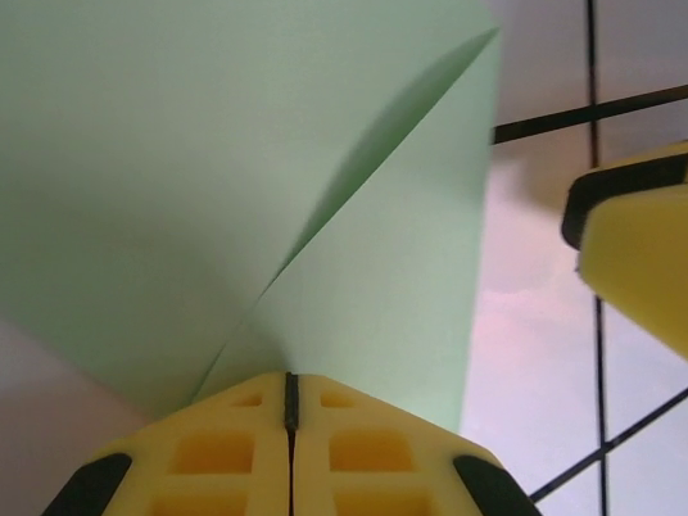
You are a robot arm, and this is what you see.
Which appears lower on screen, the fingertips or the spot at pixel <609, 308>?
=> the fingertips
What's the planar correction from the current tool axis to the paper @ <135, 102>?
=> 2.5 centimeters to the left and 5.3 centimeters up
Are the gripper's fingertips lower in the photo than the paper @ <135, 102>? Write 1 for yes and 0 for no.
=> 1
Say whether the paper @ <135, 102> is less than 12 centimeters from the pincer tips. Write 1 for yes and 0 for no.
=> 1
